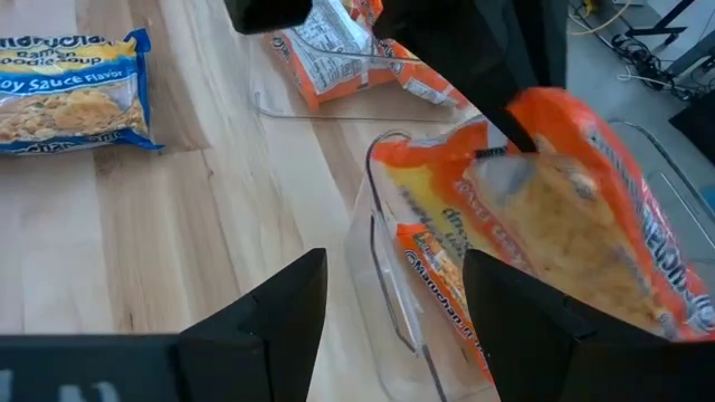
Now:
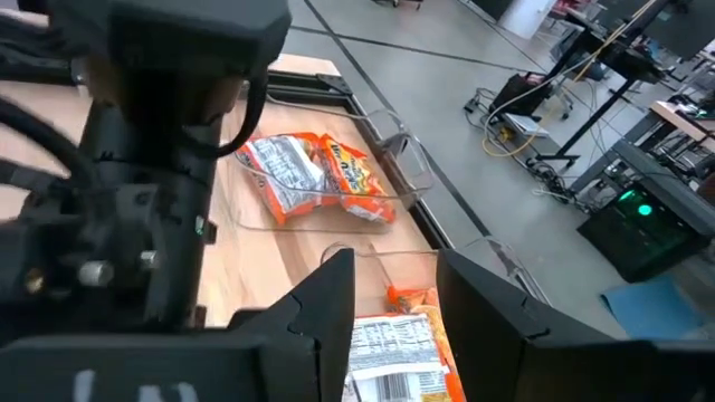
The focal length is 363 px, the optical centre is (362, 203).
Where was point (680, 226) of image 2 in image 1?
out of view
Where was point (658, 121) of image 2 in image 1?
out of view
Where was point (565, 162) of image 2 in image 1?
[665, 37]
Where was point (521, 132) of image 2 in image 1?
[611, 1]
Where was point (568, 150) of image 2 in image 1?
[671, 20]
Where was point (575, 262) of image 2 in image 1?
[663, 159]
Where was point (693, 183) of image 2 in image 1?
out of view
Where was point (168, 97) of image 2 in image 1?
moved
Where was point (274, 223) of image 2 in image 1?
[307, 110]
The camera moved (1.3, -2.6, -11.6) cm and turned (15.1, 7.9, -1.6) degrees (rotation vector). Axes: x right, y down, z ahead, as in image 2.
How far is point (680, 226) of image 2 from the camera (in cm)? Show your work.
Match in image 1: out of view, so can't triangulate
Depth ≈ 213.7 cm
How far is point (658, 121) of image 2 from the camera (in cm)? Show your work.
Match in image 1: out of view, so can't triangulate
Depth ≈ 237.9 cm
